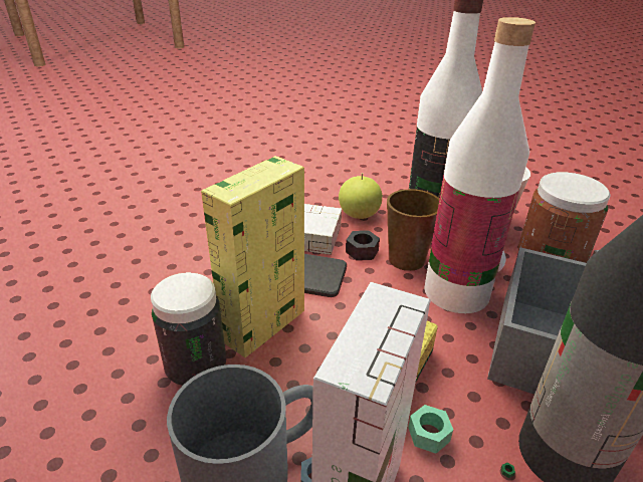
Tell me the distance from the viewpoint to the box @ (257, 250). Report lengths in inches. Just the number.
18.1
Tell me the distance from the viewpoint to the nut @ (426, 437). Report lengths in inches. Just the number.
16.6
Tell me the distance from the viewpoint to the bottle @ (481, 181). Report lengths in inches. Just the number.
18.9
